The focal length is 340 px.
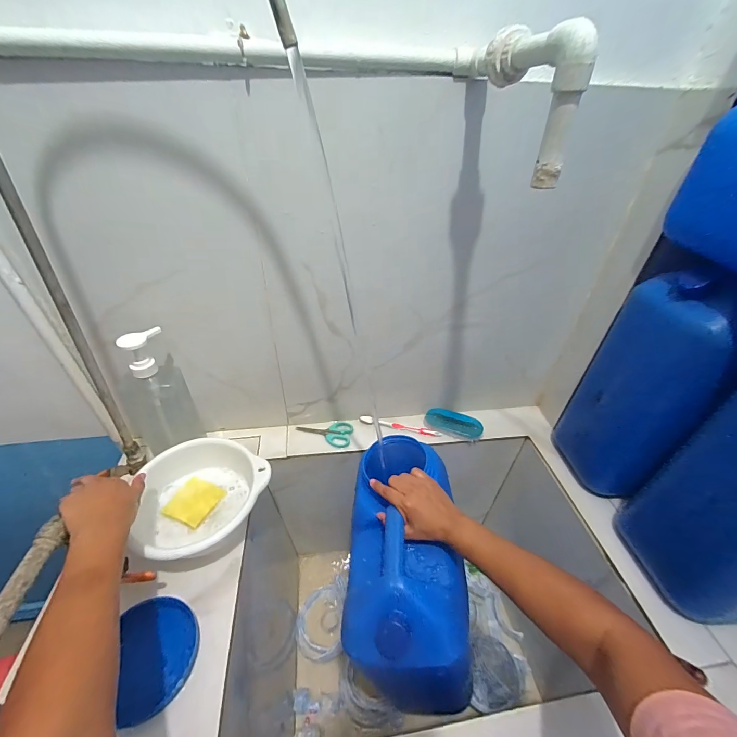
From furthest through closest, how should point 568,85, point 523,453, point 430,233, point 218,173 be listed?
point 523,453 → point 430,233 → point 218,173 → point 568,85

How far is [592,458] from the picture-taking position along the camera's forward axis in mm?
630

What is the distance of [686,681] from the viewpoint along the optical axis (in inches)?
10.55

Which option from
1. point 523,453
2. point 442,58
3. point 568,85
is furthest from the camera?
point 523,453

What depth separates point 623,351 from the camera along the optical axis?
0.550m

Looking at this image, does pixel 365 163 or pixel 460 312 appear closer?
pixel 365 163

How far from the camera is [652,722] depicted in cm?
23.5

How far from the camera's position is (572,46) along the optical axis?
254 mm

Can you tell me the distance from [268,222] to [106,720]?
0.546 metres

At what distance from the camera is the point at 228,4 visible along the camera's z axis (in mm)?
390

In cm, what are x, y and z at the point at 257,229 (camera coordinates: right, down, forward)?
(-16.5, -20.8, 50.5)

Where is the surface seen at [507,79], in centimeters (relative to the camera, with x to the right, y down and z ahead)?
(14.4, -29.9, 35.0)

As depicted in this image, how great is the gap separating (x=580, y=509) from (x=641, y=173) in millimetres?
578

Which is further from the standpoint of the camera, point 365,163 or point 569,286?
point 569,286

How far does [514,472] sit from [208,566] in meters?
0.672

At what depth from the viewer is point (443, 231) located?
21.12 inches

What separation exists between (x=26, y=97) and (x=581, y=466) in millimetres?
976

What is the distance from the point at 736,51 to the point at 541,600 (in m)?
0.687

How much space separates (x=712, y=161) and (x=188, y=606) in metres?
0.978

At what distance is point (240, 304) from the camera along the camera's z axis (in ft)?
1.909

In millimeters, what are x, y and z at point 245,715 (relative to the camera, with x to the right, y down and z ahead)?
(-173, 489, 478)

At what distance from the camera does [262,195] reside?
18.91 inches

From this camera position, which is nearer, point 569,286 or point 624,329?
point 624,329
